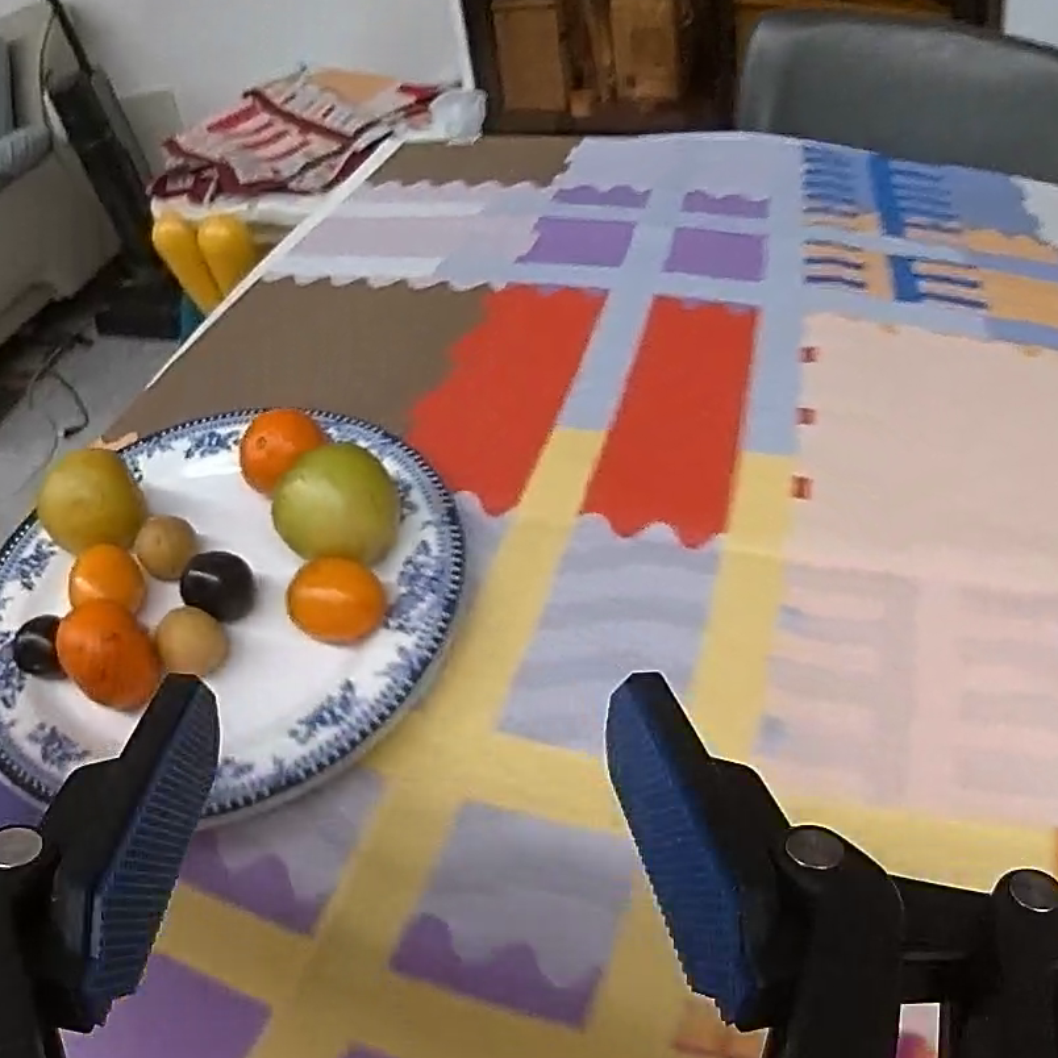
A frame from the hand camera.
In the real world, how wide is the green fruit at <337, 505> (millimeters)? 47 mm
In the real world, how wide is the orange at <337, 600> (millimeters)? 36 mm
